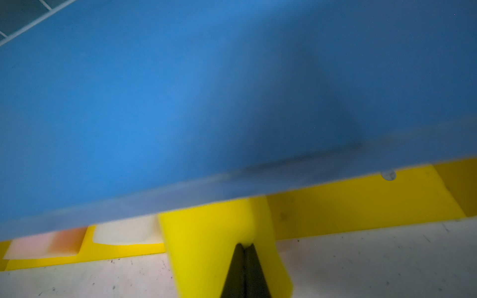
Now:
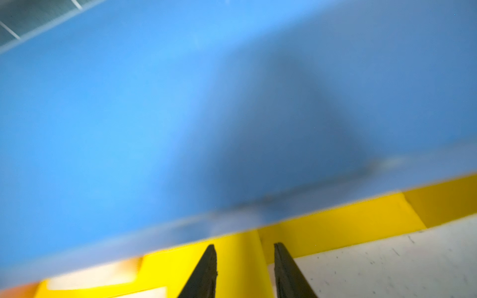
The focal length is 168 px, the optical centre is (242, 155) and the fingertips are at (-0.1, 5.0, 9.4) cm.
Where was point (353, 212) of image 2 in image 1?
[383, 195]
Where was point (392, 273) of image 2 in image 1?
[421, 258]
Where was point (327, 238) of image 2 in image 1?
[353, 219]
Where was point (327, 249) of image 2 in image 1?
[352, 229]
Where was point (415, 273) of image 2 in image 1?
[446, 260]
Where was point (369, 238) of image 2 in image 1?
[398, 222]
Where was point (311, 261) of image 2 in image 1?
[335, 239]
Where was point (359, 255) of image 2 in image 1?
[387, 238]
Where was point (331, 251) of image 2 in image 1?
[356, 232]
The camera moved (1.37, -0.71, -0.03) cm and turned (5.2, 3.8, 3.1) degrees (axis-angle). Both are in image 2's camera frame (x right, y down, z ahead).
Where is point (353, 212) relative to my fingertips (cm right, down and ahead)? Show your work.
In image 1: (383, 195)
Lens distortion: small
With the camera's turn undone = (383, 195) rotated by (-5.2, -3.8, -3.1) degrees = (370, 202)
Parallax in x = 370 − 353 = 17 px
Pixels from centre = 370 − 242 = 128 px
Depth = (focal length × move right − pixels from centre × move ahead) ÷ parallax = (168 × 1.37 − 128 × (-0.03)) ÷ 17 = (230.16 − (-3.84)) ÷ 17 = 234 ÷ 17 = 13.8 cm
Right of the camera ≈ 9.1 cm
Down from the camera ≈ 4.3 cm
From the fingertips = (right, down, depth) − fingertips = (9.1, 4.3, 13.8) − (-0.1, 5.0, 9.4) = (9.2, -0.7, 4.4) cm
Between the fingers? no
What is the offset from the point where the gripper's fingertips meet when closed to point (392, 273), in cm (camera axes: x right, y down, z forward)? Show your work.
In image 1: (421, 258)
Lens distortion: small
With the camera's turn undone = (421, 258) rotated by (-5.2, -3.8, -3.1) degrees = (413, 262)
Parallax in x = 413 − 392 = 21 px
Pixels from centre = 413 − 242 = 171 px
Depth = (focal length × move right − pixels from centre × move ahead) ÷ parallax = (168 × 1.37 − 171 × (-0.03)) ÷ 21 = (230.16 − (-5.13)) ÷ 21 = 235.29 ÷ 21 = 11.2 cm
Right of the camera ≈ 10.1 cm
Down from the camera ≈ 7.3 cm
From the fingertips = (right, down, depth) − fingertips = (10.1, 7.3, 11.2) − (-0.1, 5.0, 9.4) = (10.2, 2.3, 1.8) cm
Between the fingers? no
